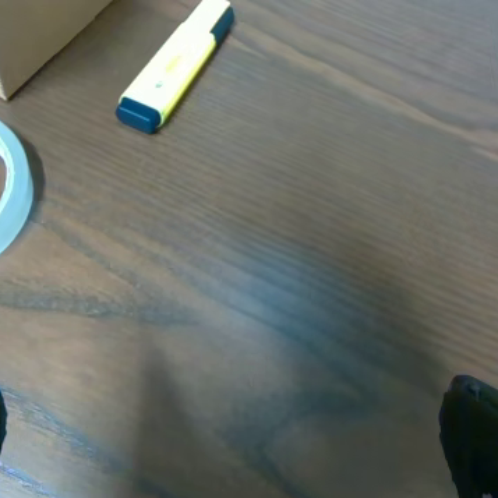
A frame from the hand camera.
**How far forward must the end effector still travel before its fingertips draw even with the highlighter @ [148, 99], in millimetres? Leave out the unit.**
175

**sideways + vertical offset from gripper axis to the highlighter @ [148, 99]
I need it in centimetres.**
left 3.7; up 4.4

